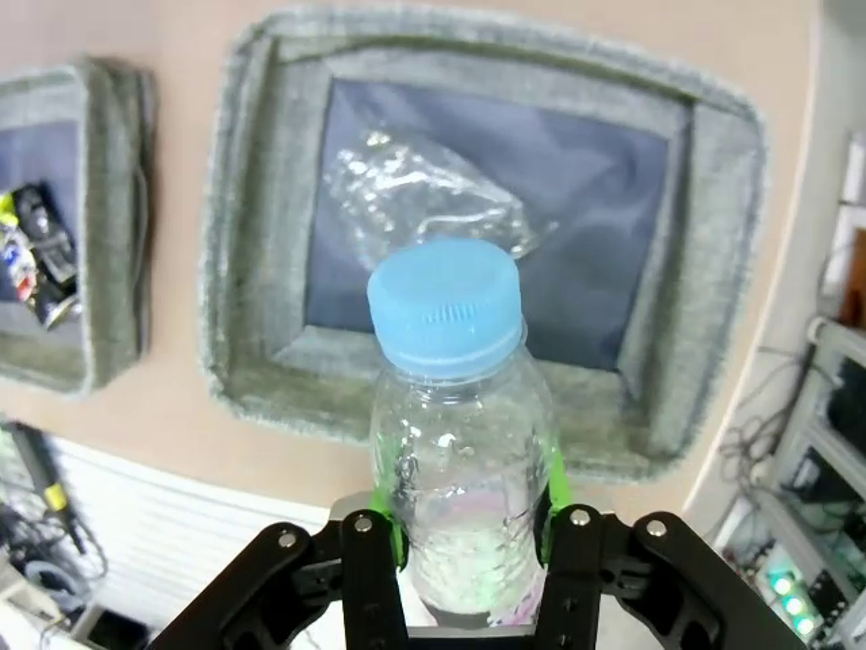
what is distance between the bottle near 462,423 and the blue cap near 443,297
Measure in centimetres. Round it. 3 cm
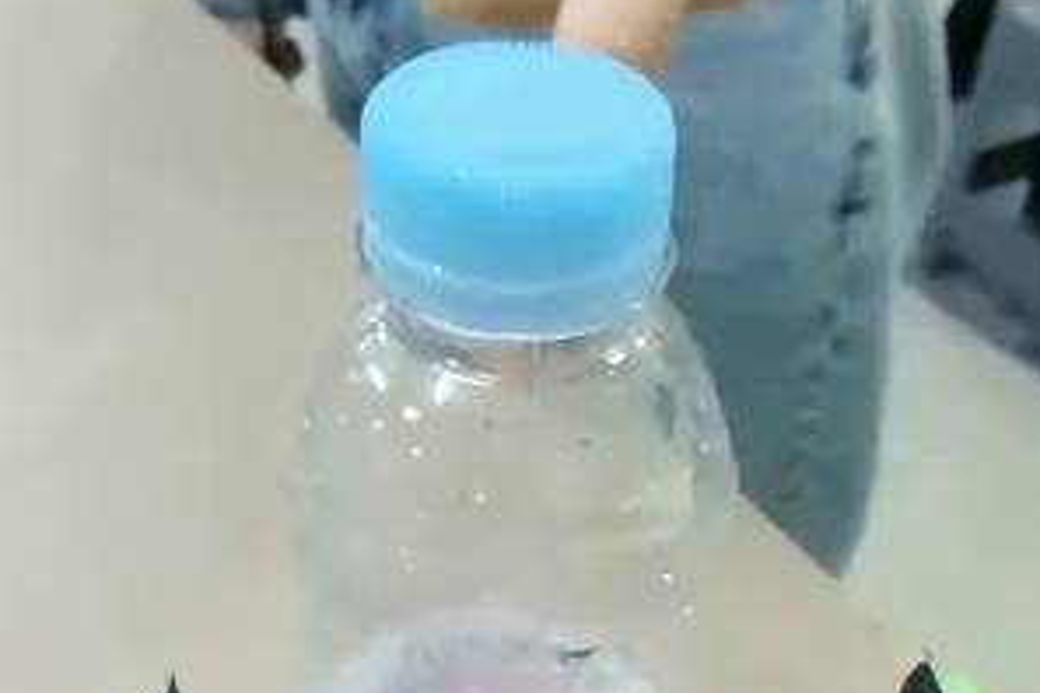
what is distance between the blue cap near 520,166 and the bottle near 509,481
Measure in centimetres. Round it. 4 cm
